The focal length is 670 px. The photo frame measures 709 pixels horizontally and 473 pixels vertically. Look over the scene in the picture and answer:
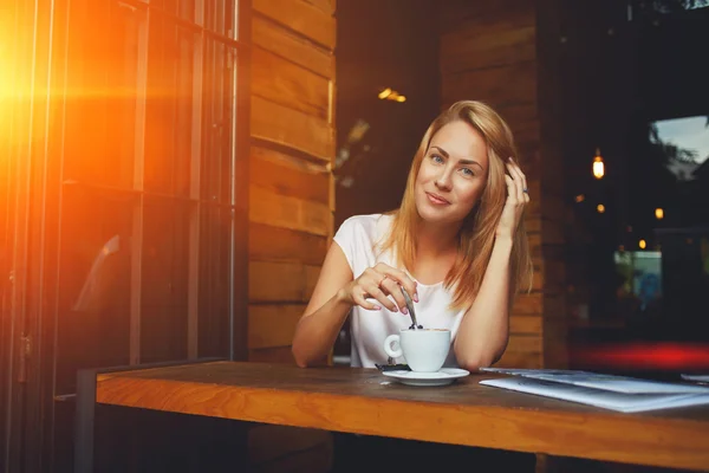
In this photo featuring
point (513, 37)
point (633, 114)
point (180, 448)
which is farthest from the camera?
point (633, 114)

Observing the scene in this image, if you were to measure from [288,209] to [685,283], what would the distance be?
5.86 meters

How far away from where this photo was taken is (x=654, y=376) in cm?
126

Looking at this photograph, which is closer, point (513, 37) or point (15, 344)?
point (15, 344)

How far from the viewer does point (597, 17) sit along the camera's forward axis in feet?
18.2

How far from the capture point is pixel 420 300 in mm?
1916

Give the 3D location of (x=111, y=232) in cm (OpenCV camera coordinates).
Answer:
(-64, -1, 176)

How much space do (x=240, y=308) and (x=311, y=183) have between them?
0.59m

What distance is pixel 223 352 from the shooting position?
206cm

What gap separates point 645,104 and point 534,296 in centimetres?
276

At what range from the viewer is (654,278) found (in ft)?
24.1

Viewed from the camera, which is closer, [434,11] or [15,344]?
[15,344]

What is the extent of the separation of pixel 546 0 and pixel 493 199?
2806 millimetres

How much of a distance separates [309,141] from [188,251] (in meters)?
0.67

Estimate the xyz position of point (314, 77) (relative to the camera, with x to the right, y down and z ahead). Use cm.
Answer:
(-15, -59, 248)

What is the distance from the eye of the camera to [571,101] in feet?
16.0

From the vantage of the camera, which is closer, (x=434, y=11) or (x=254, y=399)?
(x=254, y=399)

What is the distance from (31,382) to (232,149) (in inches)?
35.3

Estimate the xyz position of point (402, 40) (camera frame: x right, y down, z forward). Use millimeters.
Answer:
(368, -1504, 5152)

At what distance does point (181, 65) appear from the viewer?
78.2 inches

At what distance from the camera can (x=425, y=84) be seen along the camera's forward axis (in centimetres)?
542

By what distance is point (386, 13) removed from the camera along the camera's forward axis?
5.03m

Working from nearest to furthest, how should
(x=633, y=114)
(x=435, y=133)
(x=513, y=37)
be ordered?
1. (x=435, y=133)
2. (x=513, y=37)
3. (x=633, y=114)
